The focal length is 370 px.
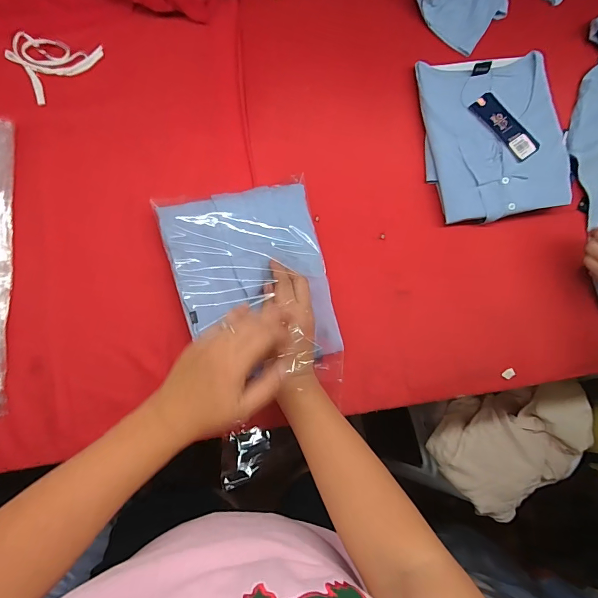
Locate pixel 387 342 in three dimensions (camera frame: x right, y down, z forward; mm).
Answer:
(133, 66, 560)

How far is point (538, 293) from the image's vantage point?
0.581 m

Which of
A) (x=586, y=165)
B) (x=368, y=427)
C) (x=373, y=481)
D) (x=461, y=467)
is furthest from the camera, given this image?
(x=368, y=427)

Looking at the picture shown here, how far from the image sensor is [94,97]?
542 mm

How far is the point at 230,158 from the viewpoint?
0.559m

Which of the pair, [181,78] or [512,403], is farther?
[512,403]

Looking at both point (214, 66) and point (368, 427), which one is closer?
point (214, 66)

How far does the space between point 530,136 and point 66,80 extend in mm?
701

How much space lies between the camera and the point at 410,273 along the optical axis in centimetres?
56.7

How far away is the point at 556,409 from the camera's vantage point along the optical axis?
31.40 inches

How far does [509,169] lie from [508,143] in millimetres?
44

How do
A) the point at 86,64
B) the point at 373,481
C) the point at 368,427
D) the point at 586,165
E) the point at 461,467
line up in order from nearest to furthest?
1. the point at 373,481
2. the point at 86,64
3. the point at 586,165
4. the point at 461,467
5. the point at 368,427

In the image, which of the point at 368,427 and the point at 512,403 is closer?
the point at 512,403

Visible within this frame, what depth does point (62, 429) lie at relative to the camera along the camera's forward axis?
1.612 feet

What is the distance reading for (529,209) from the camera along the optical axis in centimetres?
57.3

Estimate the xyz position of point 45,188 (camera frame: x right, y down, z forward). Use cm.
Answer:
(-34.8, -15.2, 50.9)

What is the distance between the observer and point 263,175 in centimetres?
56.5

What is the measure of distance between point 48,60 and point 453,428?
3.073 feet

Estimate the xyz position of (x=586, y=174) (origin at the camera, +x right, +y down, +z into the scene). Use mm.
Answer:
(481, -209, 619)

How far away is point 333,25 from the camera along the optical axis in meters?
0.605

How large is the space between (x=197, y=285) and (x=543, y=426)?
2.422 ft

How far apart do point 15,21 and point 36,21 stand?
26 mm

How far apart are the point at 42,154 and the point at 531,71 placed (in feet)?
2.457
